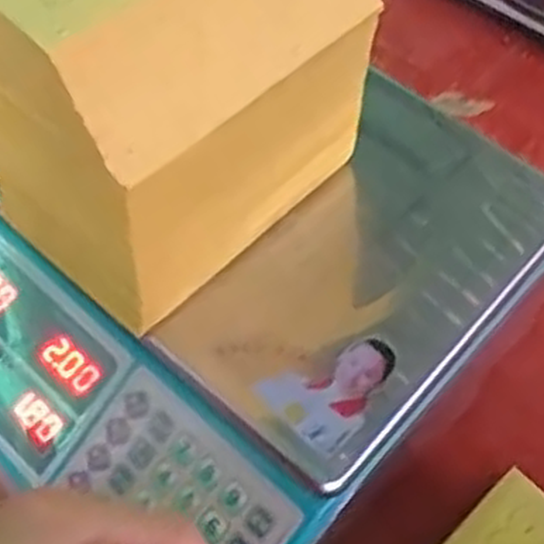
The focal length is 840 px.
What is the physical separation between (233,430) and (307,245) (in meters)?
0.13

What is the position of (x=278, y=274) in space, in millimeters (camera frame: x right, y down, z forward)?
(4, 1, 502)

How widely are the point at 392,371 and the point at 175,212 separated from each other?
0.443 ft

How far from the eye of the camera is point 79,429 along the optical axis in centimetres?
46.9

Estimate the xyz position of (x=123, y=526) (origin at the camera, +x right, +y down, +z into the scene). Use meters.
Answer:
(-0.048, 0.083, 0.290)

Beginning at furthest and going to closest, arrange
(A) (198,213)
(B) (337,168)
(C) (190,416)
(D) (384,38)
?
(D) (384,38) → (B) (337,168) → (C) (190,416) → (A) (198,213)

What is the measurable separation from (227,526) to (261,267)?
139 mm

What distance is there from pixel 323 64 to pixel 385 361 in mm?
152

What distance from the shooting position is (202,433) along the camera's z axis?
0.44 metres

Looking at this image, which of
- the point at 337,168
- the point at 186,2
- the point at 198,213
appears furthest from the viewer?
the point at 337,168

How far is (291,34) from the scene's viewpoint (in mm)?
362

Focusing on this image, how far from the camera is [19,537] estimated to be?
0.915 feet

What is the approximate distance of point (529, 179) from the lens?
465mm

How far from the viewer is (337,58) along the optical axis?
1.342 ft

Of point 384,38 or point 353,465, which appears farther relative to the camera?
point 384,38

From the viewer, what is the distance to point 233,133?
380mm

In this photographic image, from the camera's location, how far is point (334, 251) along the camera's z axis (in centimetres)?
54.5

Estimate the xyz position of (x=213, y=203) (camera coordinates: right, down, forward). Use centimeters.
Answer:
(-2.8, -3.3, 40.8)

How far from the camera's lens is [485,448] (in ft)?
1.63

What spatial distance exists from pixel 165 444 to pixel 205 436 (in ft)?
0.07

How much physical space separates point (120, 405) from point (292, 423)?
0.10 metres

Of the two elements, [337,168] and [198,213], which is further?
[337,168]

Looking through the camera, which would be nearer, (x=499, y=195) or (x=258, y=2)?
(x=258, y=2)
